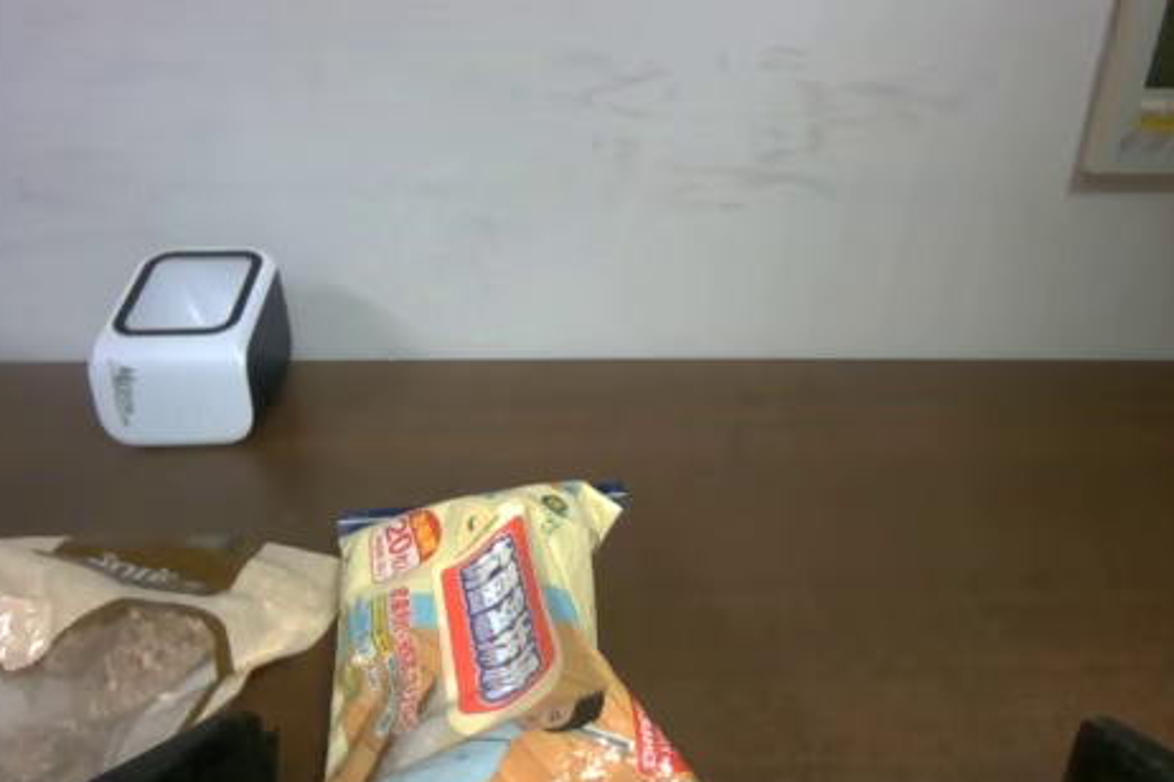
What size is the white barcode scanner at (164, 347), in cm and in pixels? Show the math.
Actual span: about 11.7 cm
Edge pixels: (95, 347), (290, 347)
Span in the image = 290 - 95 = 195 px
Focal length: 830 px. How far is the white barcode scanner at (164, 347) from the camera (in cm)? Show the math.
Distance from the camera = focal length * actual span / span in the image = 830 * 11.7 / 195 = 49.8 cm
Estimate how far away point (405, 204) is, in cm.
58.0
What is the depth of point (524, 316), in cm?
62.7
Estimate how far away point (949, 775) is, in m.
0.302
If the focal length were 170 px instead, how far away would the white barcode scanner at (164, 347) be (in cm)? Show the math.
Distance from the camera = focal length * actual span / span in the image = 170 * 11.7 / 195 = 10.2 cm
